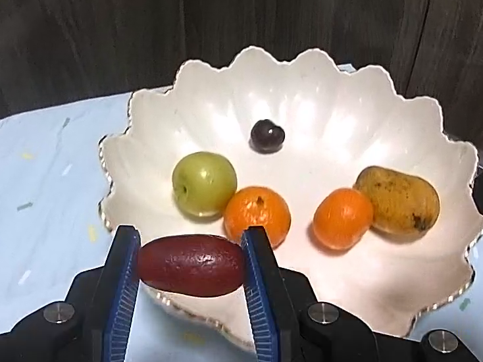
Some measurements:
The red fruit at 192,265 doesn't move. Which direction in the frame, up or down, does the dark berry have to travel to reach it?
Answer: Down
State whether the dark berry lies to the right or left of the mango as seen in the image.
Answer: Left
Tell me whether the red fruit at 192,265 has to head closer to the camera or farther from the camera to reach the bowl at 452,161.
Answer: Farther
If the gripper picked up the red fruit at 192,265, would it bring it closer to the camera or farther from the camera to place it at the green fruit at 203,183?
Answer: Farther
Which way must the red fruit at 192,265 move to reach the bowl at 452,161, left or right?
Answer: Right
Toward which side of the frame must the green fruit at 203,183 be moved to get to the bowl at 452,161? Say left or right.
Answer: Right
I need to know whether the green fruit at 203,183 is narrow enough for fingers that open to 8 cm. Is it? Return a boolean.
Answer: True
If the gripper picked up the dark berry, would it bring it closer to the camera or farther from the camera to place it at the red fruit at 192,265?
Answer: Closer
